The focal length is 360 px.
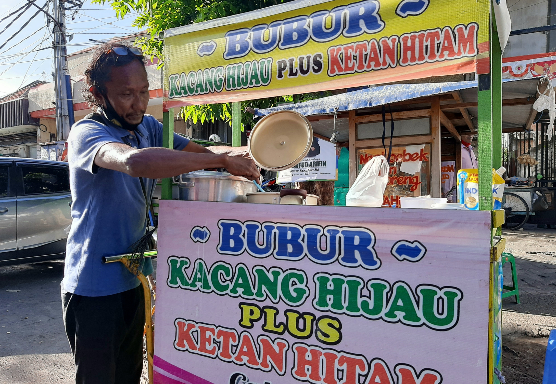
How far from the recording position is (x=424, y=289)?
1200mm

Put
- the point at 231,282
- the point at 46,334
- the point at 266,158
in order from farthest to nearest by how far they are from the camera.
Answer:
1. the point at 46,334
2. the point at 266,158
3. the point at 231,282

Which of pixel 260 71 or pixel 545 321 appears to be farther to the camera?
pixel 545 321

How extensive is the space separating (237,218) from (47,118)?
54.7ft

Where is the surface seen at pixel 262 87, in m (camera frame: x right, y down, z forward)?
(-0.07, -0.46, 1.61)

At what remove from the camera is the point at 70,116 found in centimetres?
1110

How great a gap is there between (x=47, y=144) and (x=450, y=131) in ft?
38.4

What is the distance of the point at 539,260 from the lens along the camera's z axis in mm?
5738

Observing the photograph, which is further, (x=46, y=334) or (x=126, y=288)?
(x=46, y=334)

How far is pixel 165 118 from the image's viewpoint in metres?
1.83

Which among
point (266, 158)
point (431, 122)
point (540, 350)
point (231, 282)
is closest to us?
point (231, 282)

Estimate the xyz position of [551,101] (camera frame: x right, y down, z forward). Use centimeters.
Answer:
(271, -90, 358)

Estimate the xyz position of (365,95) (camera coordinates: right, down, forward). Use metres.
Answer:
(1.05, -1.15, 4.31)

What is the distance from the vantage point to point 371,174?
3.07 metres

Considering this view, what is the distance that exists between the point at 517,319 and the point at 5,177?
6.10 metres

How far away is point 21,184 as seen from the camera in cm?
475

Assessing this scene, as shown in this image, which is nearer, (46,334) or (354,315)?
(354,315)

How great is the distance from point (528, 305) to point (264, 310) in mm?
3705

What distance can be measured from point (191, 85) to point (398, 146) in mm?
3599

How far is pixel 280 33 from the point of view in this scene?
153cm

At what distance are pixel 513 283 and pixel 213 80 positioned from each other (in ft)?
12.3

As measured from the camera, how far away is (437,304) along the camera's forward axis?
118cm

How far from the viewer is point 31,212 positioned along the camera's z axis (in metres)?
4.84
